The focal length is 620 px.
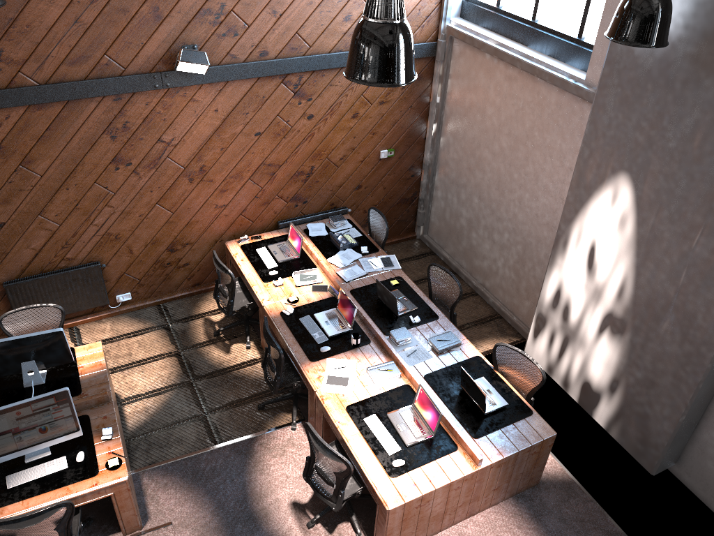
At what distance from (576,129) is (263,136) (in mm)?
3483

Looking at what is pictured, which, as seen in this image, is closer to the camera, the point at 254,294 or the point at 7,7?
the point at 7,7

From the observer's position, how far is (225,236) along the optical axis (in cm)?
780

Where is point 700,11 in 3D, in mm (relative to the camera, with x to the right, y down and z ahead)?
(2463, -1838, 4434)

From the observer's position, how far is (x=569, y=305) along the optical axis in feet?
20.9

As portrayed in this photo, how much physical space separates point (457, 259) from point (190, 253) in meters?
3.61

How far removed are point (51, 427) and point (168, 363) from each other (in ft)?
6.73

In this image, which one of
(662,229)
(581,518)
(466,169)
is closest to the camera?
(662,229)

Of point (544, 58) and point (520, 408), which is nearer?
point (520, 408)

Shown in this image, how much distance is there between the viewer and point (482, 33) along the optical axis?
23.2 ft

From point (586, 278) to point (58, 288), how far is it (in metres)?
5.73

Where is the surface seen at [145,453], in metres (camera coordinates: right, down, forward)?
(-2.06, 1.80, 6.01)

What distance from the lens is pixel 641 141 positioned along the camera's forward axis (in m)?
5.14

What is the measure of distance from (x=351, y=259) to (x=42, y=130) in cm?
356

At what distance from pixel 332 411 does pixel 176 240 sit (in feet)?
10.5

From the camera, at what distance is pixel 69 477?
4907mm

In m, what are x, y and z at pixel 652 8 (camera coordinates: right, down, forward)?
(2.03, -1.79, 4.25)

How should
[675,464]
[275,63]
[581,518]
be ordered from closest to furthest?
1. [581,518]
2. [675,464]
3. [275,63]

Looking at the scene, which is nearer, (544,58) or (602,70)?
(602,70)

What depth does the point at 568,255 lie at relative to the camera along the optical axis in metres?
6.21

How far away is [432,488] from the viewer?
16.3 ft

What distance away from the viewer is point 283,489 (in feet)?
18.8

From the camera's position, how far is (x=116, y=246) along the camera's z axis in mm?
7180
